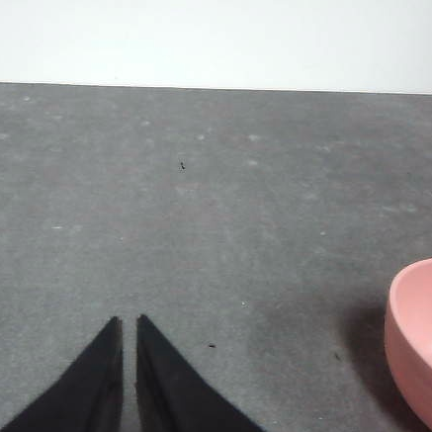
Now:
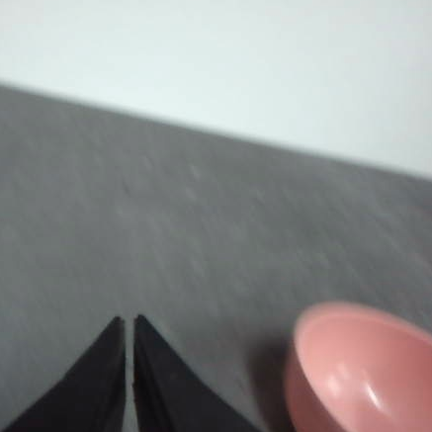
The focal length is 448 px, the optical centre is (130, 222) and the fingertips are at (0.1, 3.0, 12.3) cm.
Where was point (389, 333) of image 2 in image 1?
out of view
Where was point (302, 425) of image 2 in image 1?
[406, 387]
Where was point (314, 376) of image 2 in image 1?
[417, 335]
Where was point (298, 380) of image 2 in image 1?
[397, 342]
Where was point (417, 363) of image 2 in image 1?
out of view
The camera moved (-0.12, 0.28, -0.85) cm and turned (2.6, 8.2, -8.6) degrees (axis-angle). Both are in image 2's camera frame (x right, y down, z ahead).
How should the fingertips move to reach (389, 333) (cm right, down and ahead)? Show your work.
Match in image 1: out of view, so can't triangulate
Depth ~ 29.0 cm
Right of the camera = (x - centre x) * depth / focal length = (389 - 130) * 29.0 / 448 = 16.8 cm
Down from the camera = (y - centre y) * depth / focal length = (333 - 222) * 29.0 / 448 = 7.2 cm
From the fingertips = (right, down, depth) - fingertips = (16.8, 7.2, 29.0) - (0.1, 3.0, 12.3) = (16.7, 4.2, 16.7) cm
Would closing now pinch that exact spot? no
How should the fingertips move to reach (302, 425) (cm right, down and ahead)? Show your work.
Match in image 1: (406, 387)
Lens distortion: too large to triangulate
Depth ~ 23.4 cm
Right of the camera = (x - centre x) * depth / focal length = (302 - 130) * 23.4 / 448 = 9.0 cm
Down from the camera = (y - centre y) * depth / focal length = (425 - 222) * 23.4 / 448 = 10.6 cm
From the fingertips = (right, down, depth) - fingertips = (9.0, 10.6, 23.4) - (0.1, 3.0, 12.3) = (8.9, 7.6, 11.1) cm
Would closing now pinch that exact spot? no
